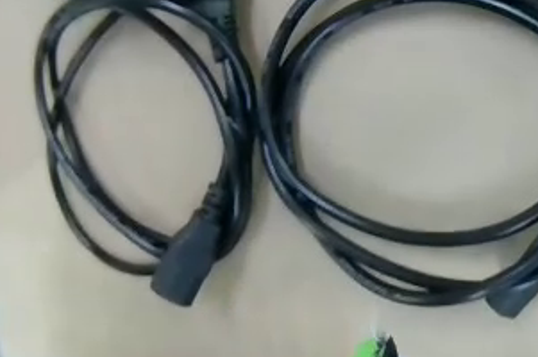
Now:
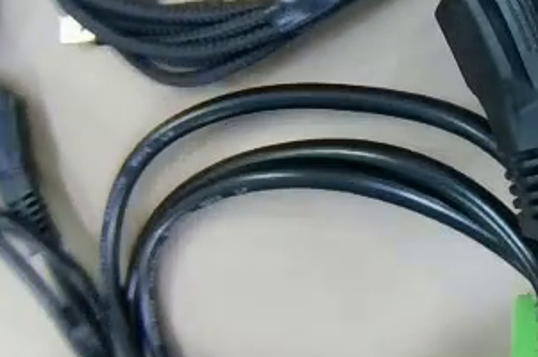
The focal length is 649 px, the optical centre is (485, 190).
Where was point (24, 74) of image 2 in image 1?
out of view
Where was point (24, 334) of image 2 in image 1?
[166, 146]
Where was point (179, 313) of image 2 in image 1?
[307, 128]
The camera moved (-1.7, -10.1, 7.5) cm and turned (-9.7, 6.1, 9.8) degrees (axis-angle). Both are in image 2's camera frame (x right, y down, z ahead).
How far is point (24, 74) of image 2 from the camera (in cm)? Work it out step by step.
In image 1: out of view, so can't triangulate
Estimated depth ≈ 17.2 cm
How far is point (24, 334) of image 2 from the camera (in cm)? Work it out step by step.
In image 1: (166, 146)
Lens distortion: too large to triangulate
Estimated depth ≈ 21.2 cm
